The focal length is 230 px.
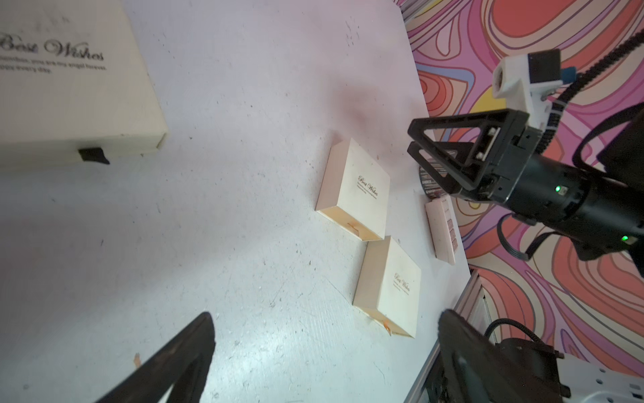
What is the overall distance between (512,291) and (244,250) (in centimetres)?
71.5

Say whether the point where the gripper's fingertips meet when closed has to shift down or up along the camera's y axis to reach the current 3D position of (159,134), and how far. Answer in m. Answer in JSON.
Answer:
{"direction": "up", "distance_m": 0.088}

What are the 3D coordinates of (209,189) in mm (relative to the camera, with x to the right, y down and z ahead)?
(-94, -7, 186)

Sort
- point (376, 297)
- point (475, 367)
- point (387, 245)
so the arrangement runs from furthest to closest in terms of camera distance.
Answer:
point (387, 245) → point (376, 297) → point (475, 367)

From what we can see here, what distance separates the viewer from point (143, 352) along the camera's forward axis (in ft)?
0.462

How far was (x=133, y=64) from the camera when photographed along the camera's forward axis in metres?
0.135

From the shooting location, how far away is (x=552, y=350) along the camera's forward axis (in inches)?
13.11

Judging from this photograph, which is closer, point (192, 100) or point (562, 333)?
point (192, 100)

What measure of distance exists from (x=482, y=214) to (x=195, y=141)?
68.9 centimetres

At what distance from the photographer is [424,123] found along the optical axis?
0.734 feet

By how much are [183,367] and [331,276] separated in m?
0.194

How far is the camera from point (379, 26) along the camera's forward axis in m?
0.491

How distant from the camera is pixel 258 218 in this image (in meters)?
0.211

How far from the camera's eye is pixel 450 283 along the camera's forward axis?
49.3 cm

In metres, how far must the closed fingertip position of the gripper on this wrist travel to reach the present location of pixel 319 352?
0.165

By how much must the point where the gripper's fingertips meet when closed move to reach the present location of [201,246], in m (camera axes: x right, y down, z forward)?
(-0.094, -0.015, 0.079)

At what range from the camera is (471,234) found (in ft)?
2.089

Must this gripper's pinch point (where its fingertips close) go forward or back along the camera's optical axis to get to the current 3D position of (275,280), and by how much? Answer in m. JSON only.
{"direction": "forward", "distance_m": 0.116}

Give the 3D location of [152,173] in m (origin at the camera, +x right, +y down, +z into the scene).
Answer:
(-0.123, -0.016, 0.161)

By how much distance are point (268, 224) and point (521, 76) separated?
0.286 meters

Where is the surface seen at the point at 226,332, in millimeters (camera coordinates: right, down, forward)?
(-75, 98, 175)

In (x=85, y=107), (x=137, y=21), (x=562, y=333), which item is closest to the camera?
(x=85, y=107)

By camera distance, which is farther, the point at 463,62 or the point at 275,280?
the point at 463,62

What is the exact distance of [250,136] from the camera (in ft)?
0.728

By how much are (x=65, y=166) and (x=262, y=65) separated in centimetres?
18.6

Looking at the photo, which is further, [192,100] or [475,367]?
[192,100]

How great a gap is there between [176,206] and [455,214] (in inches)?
27.39
